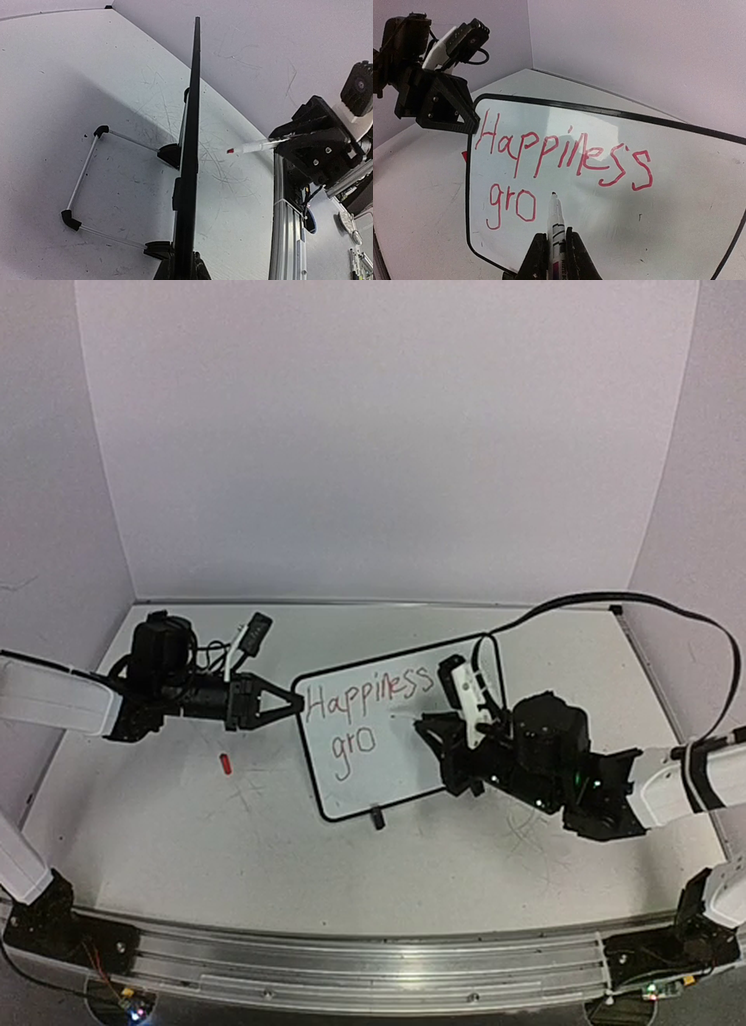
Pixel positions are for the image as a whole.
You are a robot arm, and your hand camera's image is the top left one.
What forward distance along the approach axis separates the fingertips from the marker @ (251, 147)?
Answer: 4.8 inches or so.
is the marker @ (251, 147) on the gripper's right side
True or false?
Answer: True.
